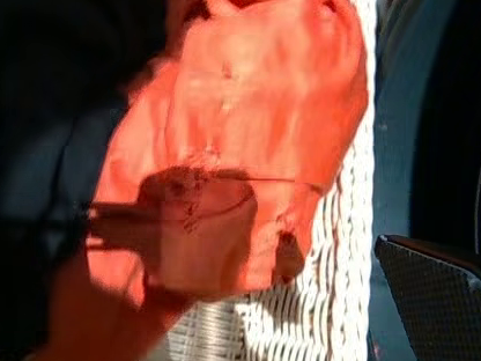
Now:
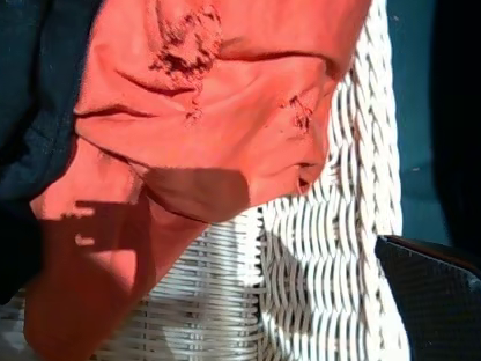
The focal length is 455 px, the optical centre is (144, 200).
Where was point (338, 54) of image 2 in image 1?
[321, 182]
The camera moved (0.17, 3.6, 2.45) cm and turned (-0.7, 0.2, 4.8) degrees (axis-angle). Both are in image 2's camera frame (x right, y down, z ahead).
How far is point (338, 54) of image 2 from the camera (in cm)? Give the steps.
In image 1: (321, 182)
Lens distortion: small
With the camera's turn undone = (321, 182) rotated by (0.7, -0.2, -4.8) degrees = (317, 162)
Shift in y = 162 - 54 = 108 px
Pixels from centre = 162 - 200 = -38 px
Depth = (focal length · move down - pixels from centre · move ahead) / shift = (455 · 3.6 - (-38) · 2.45) / 108 = (1638 - (-93.1)) / 108 = 1731.1 / 108 = 16.0 cm
